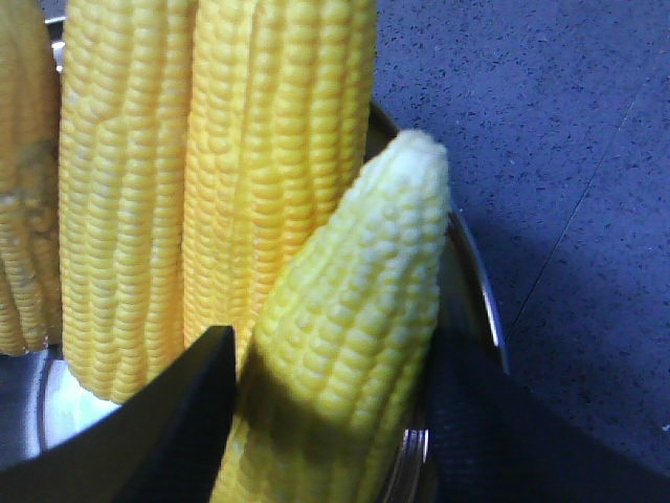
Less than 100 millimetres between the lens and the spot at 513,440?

Yep.

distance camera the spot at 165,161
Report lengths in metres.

Depth: 0.143 metres.

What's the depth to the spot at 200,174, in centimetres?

Looks like 13.3 centimetres.

